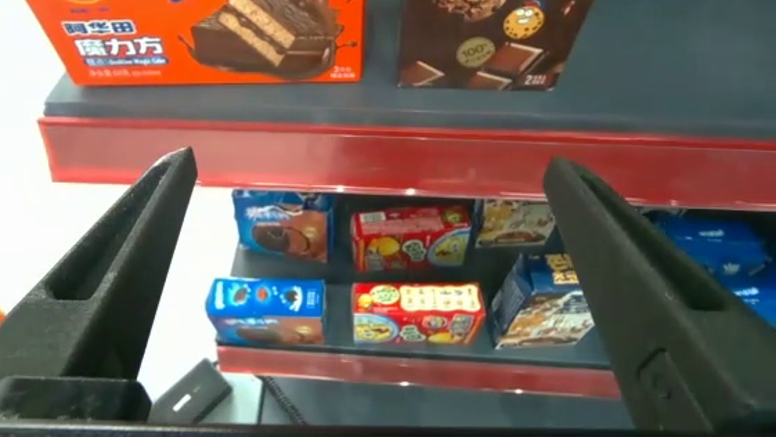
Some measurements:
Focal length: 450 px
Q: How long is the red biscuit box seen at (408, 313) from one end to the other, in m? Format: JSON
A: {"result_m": 0.146}
